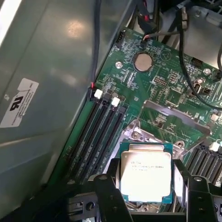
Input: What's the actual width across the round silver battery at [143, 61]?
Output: The round silver battery at [143, 61] has a width of 0.8 inches.
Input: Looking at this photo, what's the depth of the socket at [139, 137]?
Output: The z-distance from the camera to the socket at [139, 137] is 8.1 inches.
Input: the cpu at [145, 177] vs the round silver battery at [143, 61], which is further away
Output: Of the cpu at [145, 177] and the round silver battery at [143, 61], the one farther from the camera is the round silver battery.
